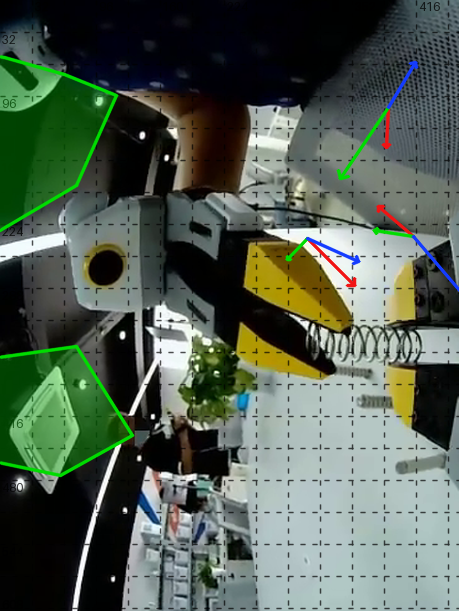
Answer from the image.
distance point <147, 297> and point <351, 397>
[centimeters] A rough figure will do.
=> 32 cm.
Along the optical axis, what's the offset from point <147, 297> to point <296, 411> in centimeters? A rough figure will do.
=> 41 cm.
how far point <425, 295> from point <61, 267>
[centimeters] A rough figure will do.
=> 363 cm.
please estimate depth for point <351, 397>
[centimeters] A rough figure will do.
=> 34 cm.
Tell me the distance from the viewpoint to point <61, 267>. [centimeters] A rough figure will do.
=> 288 cm.
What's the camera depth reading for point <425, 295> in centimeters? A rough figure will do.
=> 7 cm.
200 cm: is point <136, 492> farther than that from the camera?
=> Yep.
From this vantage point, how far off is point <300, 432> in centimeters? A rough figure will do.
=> 54 cm.
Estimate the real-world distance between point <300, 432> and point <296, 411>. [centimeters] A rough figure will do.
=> 6 cm.
